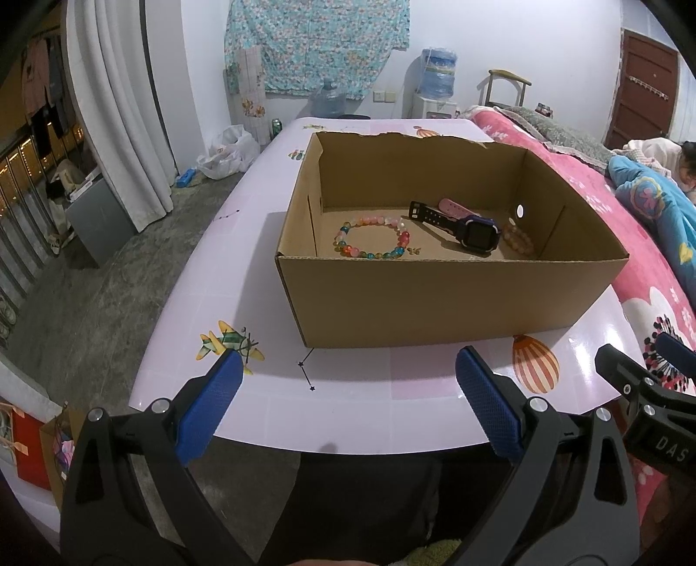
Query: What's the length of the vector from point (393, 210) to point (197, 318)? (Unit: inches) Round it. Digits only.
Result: 11
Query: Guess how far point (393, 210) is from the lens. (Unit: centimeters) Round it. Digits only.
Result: 36
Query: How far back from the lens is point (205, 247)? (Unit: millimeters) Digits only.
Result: 322
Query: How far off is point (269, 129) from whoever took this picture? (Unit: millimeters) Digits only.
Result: 1763
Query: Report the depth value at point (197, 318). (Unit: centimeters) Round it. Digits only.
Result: 25
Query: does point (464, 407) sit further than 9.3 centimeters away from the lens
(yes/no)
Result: yes
